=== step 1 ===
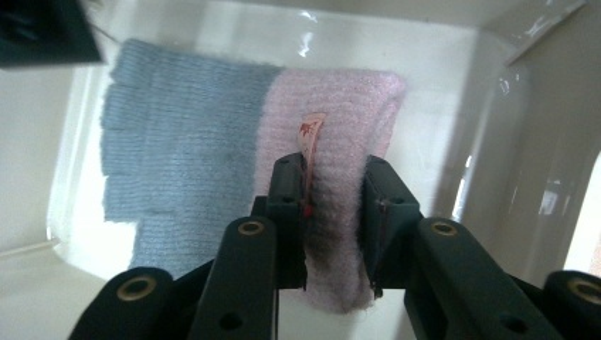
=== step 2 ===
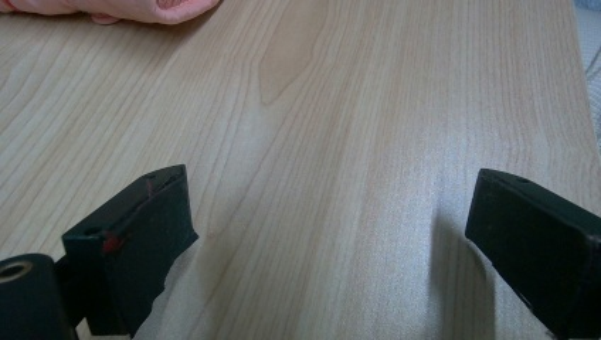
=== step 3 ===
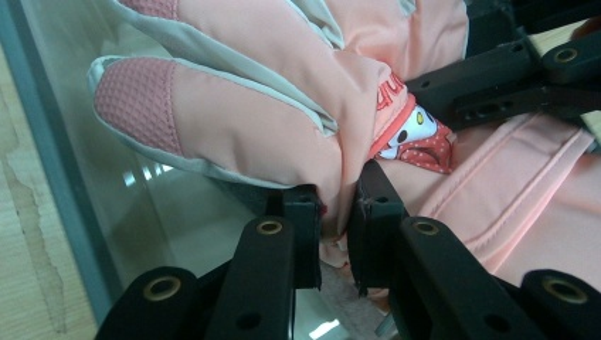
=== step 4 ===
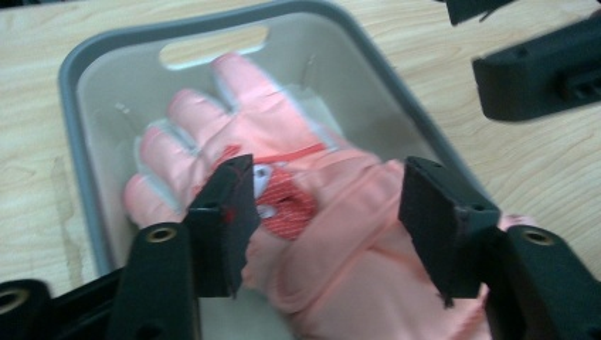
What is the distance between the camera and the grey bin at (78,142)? 16.0 cm
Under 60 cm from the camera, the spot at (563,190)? yes
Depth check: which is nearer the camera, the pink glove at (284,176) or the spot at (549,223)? the pink glove at (284,176)
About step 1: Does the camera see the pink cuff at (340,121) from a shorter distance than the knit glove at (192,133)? yes
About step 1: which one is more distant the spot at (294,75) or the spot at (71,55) the spot at (294,75)
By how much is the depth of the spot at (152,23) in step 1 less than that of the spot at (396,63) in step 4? 16.3 cm
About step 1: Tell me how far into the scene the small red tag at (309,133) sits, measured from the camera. 9.5 cm
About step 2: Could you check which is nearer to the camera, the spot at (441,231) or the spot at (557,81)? the spot at (441,231)
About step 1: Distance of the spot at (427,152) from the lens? 13.7 cm
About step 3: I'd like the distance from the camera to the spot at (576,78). 8.2 cm
